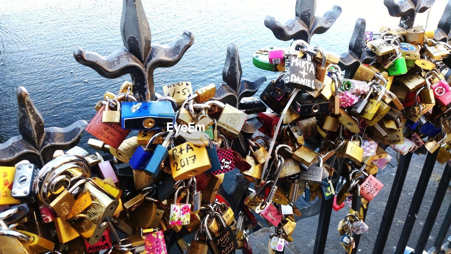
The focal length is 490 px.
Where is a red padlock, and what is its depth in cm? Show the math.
Location: (107, 130)
Edge pixels: (90, 120), (123, 140)
Size in pixels = sqrt((123 - 90)^2 + (140 - 120)^2) = 39 px
Real size: about 5.0 cm
Depth = focal length * real size / size in pixels = 490 * 5.0 / 39 = 62.8 cm
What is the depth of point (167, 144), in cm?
65.8
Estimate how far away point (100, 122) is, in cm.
63.5
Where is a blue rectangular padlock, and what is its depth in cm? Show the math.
Location: (146, 115)
Edge pixels: (121, 116), (175, 114)
Size in pixels = sqrt((175 - 121)^2 + (116 - 114)^2) = 54 px
Real size: about 7.0 cm
Depth = focal length * real size / size in pixels = 490 * 7.0 / 54 = 63.5 cm
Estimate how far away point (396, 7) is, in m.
0.984
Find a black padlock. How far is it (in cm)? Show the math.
Location: (309, 104)
Edge pixels: (291, 103), (328, 106)
Size in pixels = sqrt((328 - 291)^2 + (106 - 103)^2) = 37 px
Real size: about 5.8 cm
Depth = focal length * real size / size in pixels = 490 * 5.8 / 37 = 76.8 cm
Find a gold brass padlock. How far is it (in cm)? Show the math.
Location: (188, 161)
Edge pixels: (170, 165), (208, 156)
Size in pixels = sqrt((208 - 170)^2 + (165 - 156)^2) = 39 px
Real size: about 5.1 cm
Depth = focal length * real size / size in pixels = 490 * 5.1 / 39 = 64.1 cm
